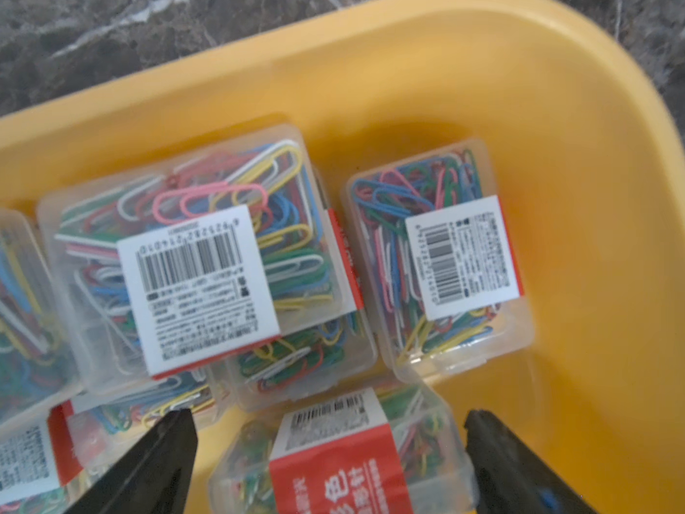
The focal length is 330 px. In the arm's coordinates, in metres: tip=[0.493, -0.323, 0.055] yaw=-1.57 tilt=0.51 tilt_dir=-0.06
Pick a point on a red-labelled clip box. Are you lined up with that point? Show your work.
Red-labelled clip box: pixel (345, 469)
Going straight down, the gripper lands at: (328, 425)
Gap right in the image ≈ 0.003 m
Gap up in the image ≈ 0.005 m (measured parallel to the ground, though from here the point appears below the landing spot)
Image right, in the arm's axes = (cos(yaw), sin(yaw)) = (cos(-1.57), sin(-1.57)) = (0.001, -1.000)
Image up, in the arm's axes = (-sin(yaw), cos(yaw)) = (1.000, 0.001)
Move = gap right × image right + gap up × image up = 0.003 × (0.001, -1.000) + 0.005 × (1.000, 0.001) = (0.005, -0.003) m
Goal = tip + move = (0.493, -0.323) + (0.005, -0.003) = (0.498, -0.326) m
Length of the move = √(0.005² + (-0.003)²) = 0.006 m
Lined up (within 0.02 m)? 0.006 < 0.02, so yes
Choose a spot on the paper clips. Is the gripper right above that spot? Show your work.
Paper clips: pixel (209, 272)
Going straight down, the gripper lands at: (328, 425)
Gap right in the image ≈ -0.029 m
Gap up in the image ≈ 0.043 m
Image right, in the arm's axes = (cos(yaw), sin(yaw)) = (cos(-1.57), sin(-1.57)) = (0.001, -1.000)
Image up, in the arm's axes = (-sin(yaw), cos(yaw)) = (1.000, 0.001)
Move = gap right × image right + gap up × image up = -0.029 × (0.001, -1.000) + 0.043 × (1.000, 0.001) = (0.043, 0.029) m
Goal = tip + move = (0.493, -0.323) + (0.043, 0.029) = (0.536, -0.294) m
Length of the move = √(0.043² + 0.029²) = 0.052 m
Lined up (within 0.02 m)? 0.052 ≥ 0.02, so no
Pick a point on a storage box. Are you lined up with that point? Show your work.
Storage box: pixel (623, 252)
Going straight down, the gripper lands at: (328, 425)
Gap right in the image ≈ 0.077 m
Gap up in the image ≈ 0.047 m
Image right, in the arm's axes = (cos(yaw), sin(yaw)) = (cos(-1.57), sin(-1.57)) = (0.001, -1.000)
Image up, in the arm's axes = (-sin(yaw), cos(yaw)) = (1.000, 0.001)
Move = gap right × image right + gap up × image up = 0.077 × (0.001, -1.000) + 0.047 × (1.000, 0.001) = (0.047, -0.077) m
Goal = tip + move = (0.493, -0.323) + (0.047, -0.077) = (0.540, -0.400) m
Length of the move = √(0.047² + (-0.077)²) = 0.090 m
Lined up (within 0.02 m)? 0.090 ≥ 0.02, so no
